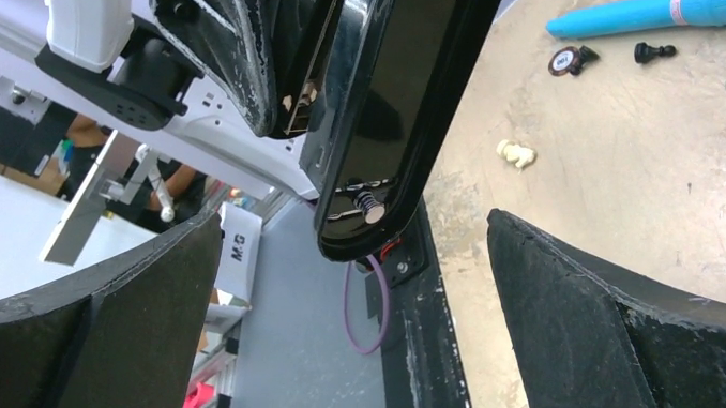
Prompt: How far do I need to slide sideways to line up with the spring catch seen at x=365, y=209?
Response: Right by 5 mm.

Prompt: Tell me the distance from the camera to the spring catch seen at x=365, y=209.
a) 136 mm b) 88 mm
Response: a

